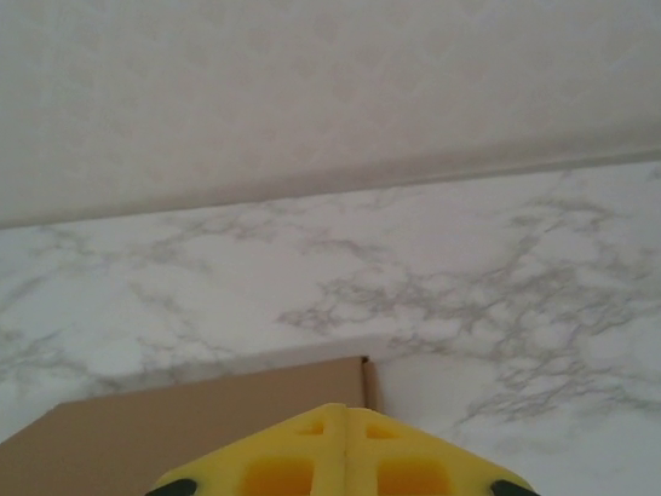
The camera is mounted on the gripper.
What's the range from the camera to pixel column 459, row 82? Report lengths in cm. -> 46.0
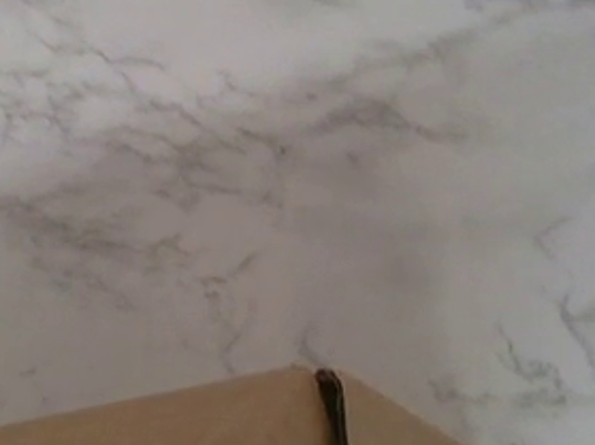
What's the range from the camera to pixel column 193, row 439? Report lengths in cm. -> 16.9
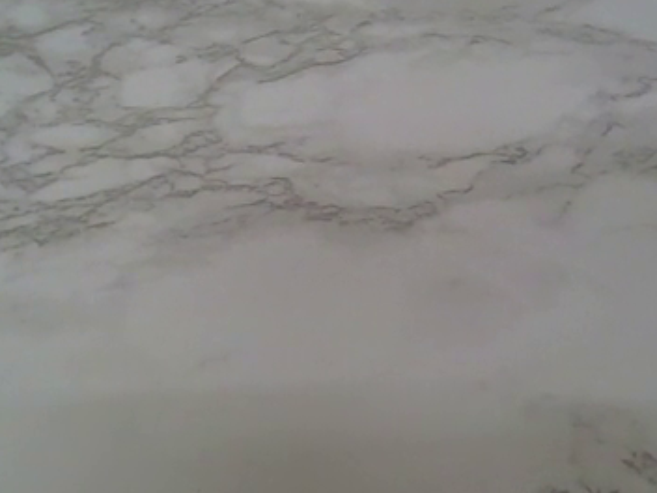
What's the range from the camera to pixel column 364, row 473? Report lengths in cm. -> 16.0
